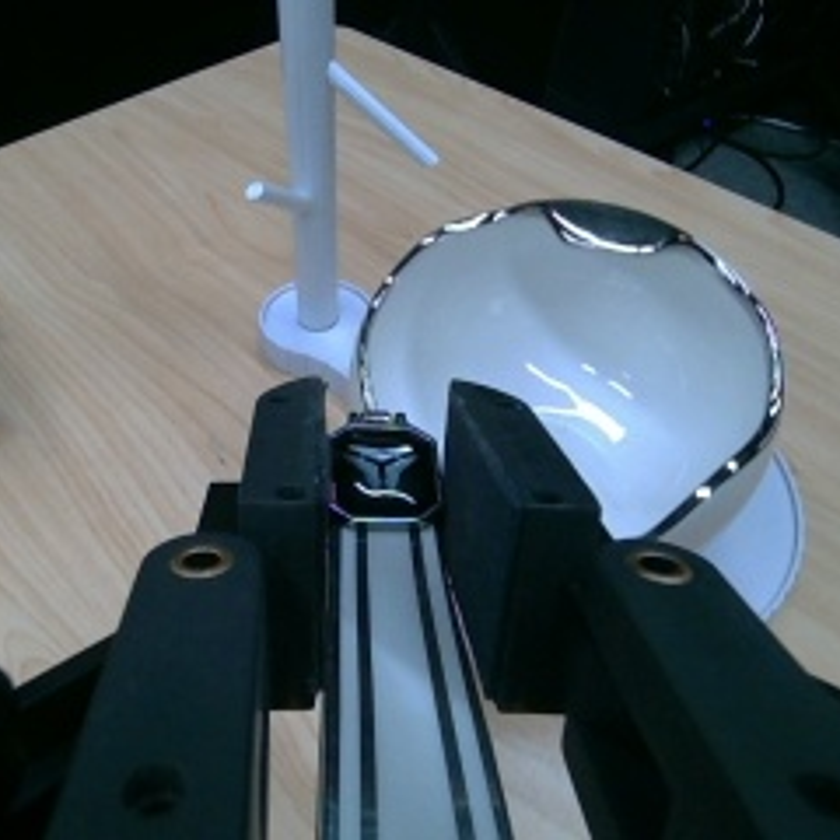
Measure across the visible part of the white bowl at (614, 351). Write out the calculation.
Real span ≈ 12.9 cm
Opposite edges: (406, 259), (770, 446)
Span in pixels = √((770 - 406)² + (446 - 259)²) = 409 px
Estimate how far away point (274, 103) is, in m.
0.56
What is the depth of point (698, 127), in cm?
158.4
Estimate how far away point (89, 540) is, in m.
0.31
